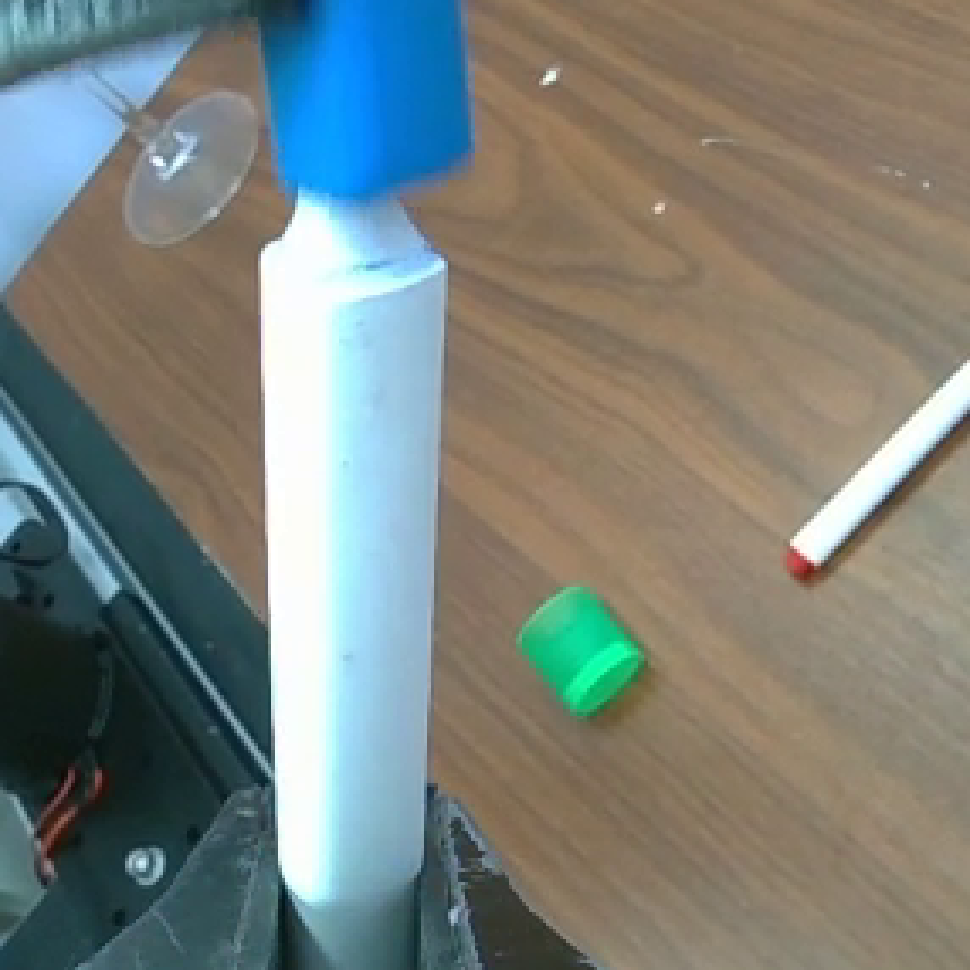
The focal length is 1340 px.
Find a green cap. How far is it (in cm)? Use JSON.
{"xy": [581, 649], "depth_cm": 38.0}
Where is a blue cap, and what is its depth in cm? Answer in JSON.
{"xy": [367, 32], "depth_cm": 7.6}
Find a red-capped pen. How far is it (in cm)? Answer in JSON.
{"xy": [951, 412], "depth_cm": 34.7}
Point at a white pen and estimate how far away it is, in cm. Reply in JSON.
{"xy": [354, 574], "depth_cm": 9.6}
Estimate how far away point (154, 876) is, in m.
0.456
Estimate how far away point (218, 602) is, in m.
0.501
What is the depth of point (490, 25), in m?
0.519
